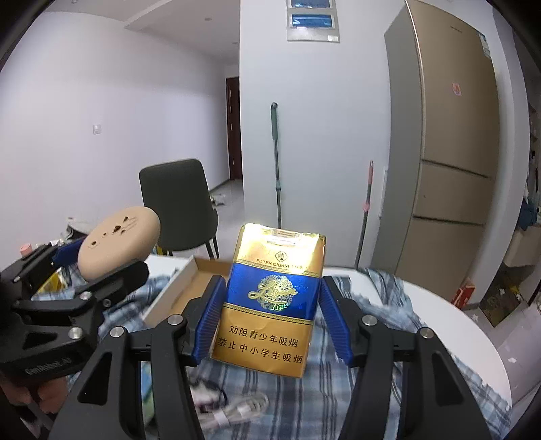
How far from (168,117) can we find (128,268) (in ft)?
8.979

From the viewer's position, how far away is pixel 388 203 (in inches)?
43.85

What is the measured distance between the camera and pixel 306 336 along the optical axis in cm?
9.6

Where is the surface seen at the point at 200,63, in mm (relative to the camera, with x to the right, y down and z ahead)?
(-1105, -2601, 2426)

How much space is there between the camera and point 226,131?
3873 mm

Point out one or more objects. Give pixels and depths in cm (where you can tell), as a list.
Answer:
- box (189, 288): 38.3 cm
- white cable (236, 413)
- plaid cloth (379, 309): 28.4 cm
- round white table (473, 342)

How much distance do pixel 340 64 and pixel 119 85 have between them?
1.935 m

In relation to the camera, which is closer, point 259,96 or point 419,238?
point 419,238

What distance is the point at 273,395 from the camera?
0.664ft

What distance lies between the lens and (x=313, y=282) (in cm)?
10.6

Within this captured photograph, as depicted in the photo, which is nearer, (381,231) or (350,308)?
(350,308)

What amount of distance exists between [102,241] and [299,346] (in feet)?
0.500

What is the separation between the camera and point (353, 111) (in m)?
1.050

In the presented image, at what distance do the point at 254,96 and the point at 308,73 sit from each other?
37.6 cm

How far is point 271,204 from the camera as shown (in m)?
1.431

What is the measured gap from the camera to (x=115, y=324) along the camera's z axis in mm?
265

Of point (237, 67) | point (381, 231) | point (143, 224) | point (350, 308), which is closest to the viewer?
point (350, 308)

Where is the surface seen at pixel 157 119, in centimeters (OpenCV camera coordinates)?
(-131.6, -124.1, 194.4)
